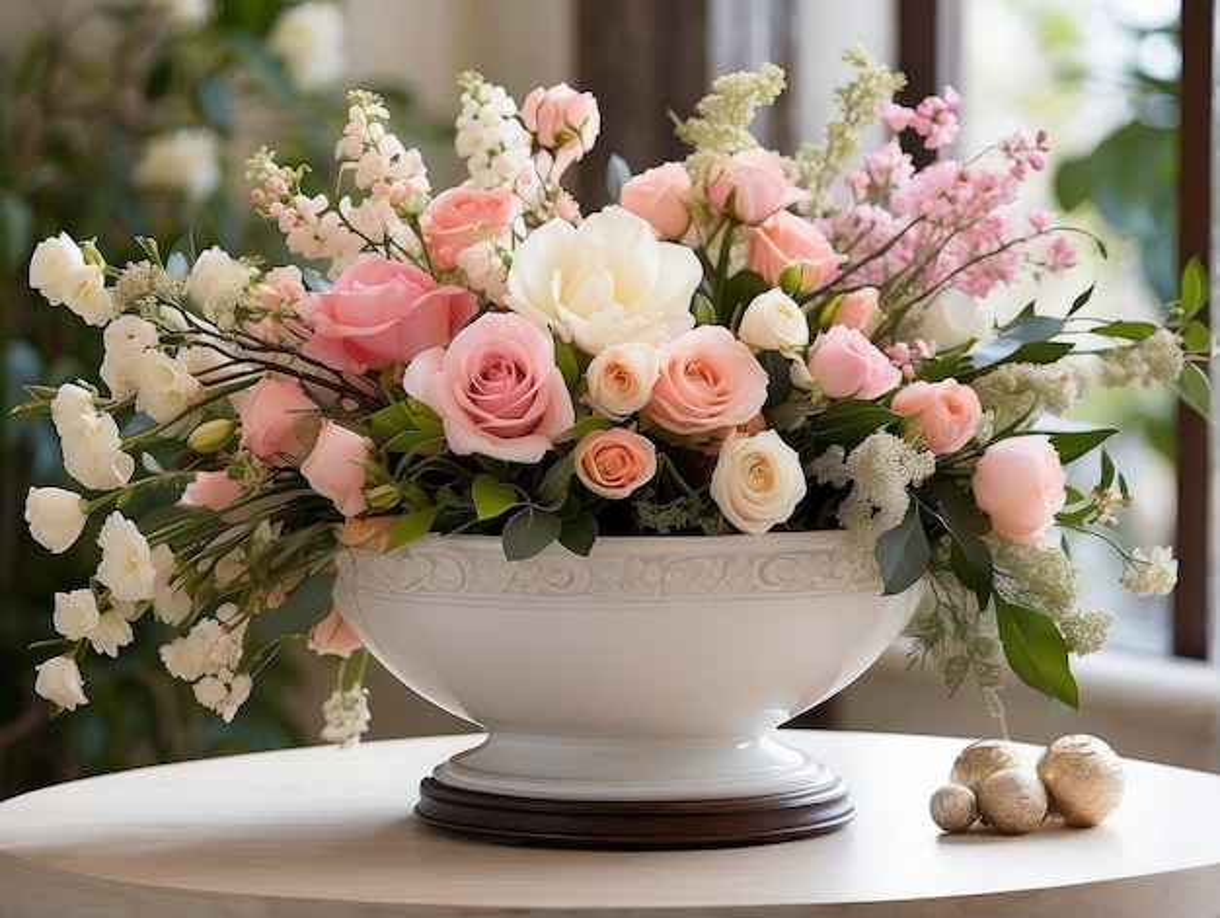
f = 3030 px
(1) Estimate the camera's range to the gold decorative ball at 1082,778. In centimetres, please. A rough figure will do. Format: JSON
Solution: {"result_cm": 170}
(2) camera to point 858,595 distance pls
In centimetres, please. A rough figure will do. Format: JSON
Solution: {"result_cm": 164}
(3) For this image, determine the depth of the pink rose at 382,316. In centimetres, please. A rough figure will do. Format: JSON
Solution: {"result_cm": 163}
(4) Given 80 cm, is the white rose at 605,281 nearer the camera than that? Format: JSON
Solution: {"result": false}
